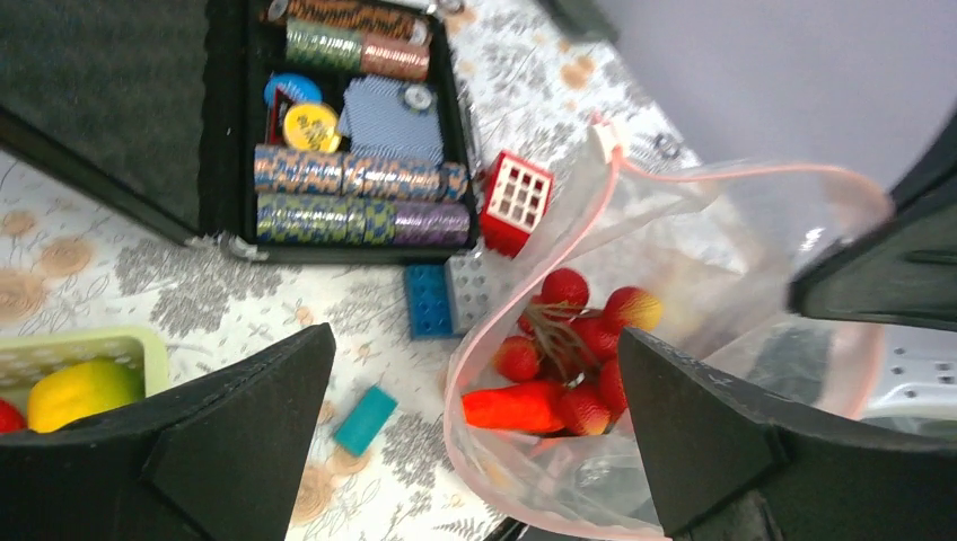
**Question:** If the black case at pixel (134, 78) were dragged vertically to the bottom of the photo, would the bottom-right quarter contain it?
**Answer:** No.

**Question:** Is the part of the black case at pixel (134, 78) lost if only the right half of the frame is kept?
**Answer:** Yes.

